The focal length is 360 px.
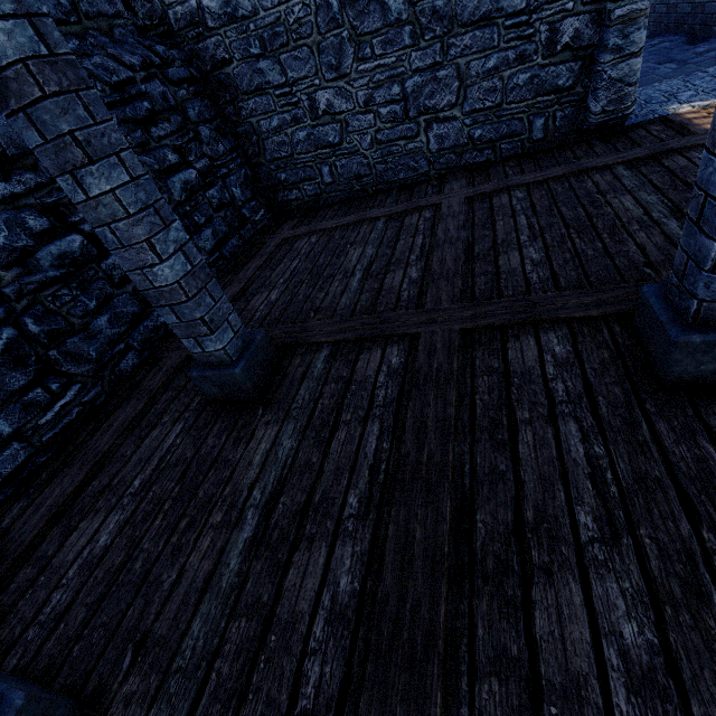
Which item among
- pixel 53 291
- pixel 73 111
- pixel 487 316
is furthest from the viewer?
pixel 53 291

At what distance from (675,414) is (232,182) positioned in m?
6.49

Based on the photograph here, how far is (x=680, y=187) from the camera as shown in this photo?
11.7 ft

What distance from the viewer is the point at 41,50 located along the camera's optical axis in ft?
5.84

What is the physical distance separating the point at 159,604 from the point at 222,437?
1139 millimetres

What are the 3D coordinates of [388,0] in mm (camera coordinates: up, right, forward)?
(4863, 419, 4871)

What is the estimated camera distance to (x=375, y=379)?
285cm

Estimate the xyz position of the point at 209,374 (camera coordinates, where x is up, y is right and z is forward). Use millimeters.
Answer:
(-133, -1217, 2939)

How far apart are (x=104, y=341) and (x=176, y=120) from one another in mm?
3525

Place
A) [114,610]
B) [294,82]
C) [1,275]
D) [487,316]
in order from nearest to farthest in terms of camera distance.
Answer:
[114,610], [487,316], [1,275], [294,82]

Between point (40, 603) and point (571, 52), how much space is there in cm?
788

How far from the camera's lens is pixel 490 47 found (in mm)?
4957

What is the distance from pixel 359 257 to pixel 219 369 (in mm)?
2525

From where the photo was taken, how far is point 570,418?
2.08 meters

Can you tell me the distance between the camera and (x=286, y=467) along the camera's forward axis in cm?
245

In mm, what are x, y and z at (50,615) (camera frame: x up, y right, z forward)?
(-1549, -1845, 2150)

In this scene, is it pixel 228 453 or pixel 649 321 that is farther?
pixel 228 453

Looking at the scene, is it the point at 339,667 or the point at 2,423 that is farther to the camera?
the point at 2,423

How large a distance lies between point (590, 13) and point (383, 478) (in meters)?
6.27

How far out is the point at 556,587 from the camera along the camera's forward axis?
5.00 ft

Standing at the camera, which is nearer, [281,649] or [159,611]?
[281,649]

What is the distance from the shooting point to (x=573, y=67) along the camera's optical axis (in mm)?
4906

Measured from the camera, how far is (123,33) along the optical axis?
4910mm
